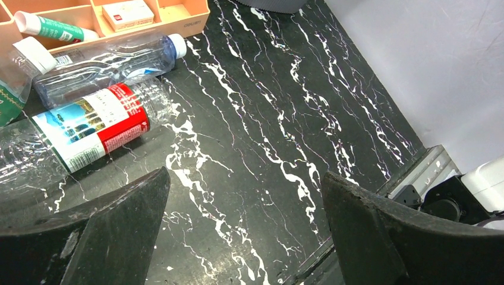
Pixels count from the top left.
Operator: Give the along-axis distance from the fingertip plane to the bottle at (54, 142). Answer in centimetres. Just the number.
Robot: 6.3
Operator: Distance, please: fingertips to the red label at (121, 133). Answer in centimetres. Just the number.
Robot: 17.4
Operator: need to line the fingers up with the bottle at (54, 142), which way, left or right?
Robot: left
